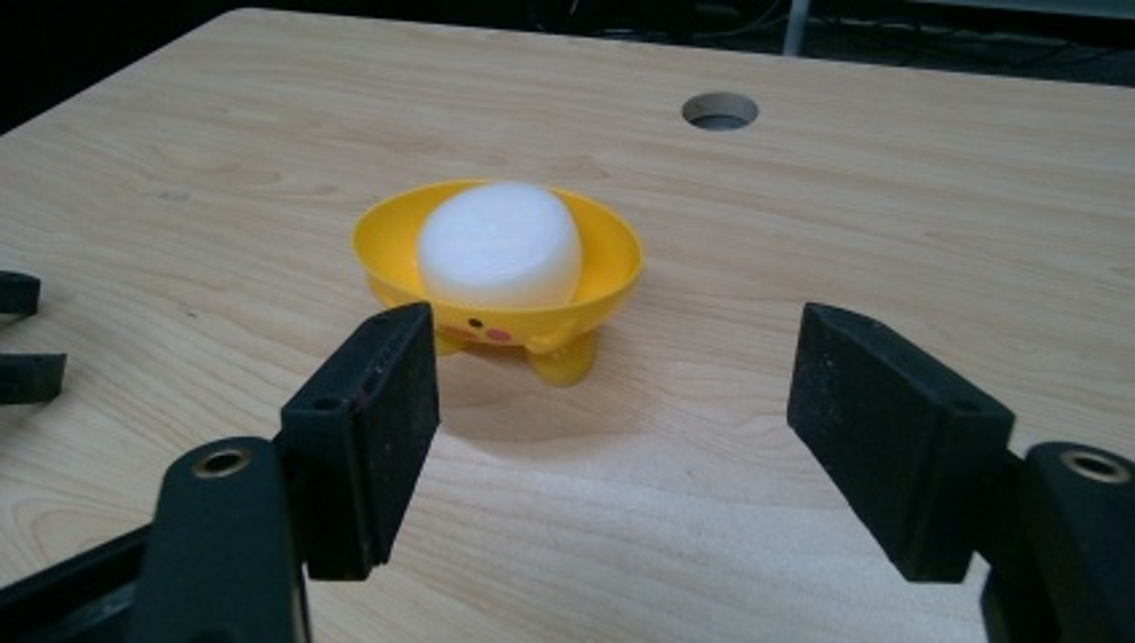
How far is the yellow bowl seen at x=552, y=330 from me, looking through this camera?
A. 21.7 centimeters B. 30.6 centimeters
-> A
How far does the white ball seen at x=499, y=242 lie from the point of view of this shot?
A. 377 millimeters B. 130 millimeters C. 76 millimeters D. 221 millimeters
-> D
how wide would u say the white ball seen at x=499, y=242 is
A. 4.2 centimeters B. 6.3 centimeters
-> B
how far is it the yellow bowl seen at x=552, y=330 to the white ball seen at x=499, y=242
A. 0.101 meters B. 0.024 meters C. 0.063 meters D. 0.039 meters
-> D
